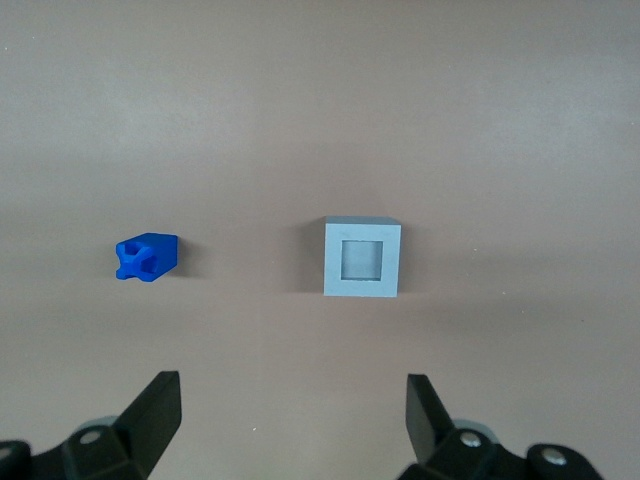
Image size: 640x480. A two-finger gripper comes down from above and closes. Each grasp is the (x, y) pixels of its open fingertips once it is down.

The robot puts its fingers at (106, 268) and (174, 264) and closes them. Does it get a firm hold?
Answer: Yes

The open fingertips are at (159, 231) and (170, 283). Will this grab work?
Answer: No

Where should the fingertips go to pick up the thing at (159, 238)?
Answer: [[140, 225], [140, 290]]

